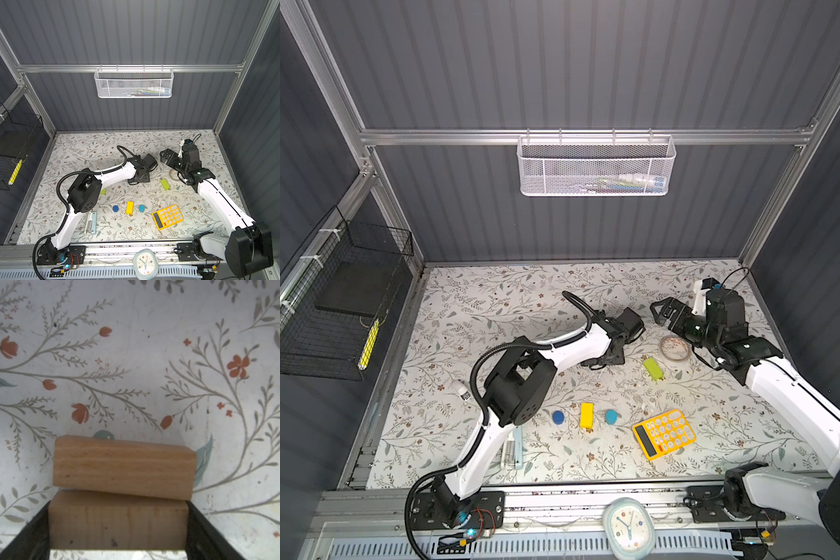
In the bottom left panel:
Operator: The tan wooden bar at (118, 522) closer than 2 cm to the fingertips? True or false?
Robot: True
